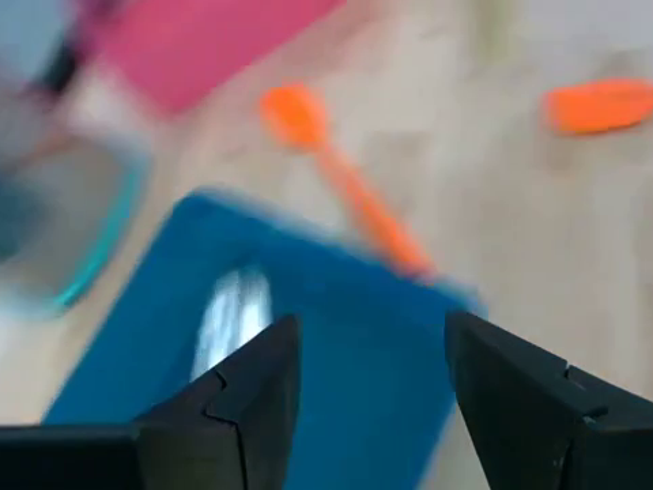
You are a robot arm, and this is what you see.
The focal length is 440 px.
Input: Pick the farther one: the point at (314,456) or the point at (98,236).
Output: point at (98,236)
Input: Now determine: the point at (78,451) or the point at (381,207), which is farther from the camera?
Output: point at (381,207)
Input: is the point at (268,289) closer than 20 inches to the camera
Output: Yes.
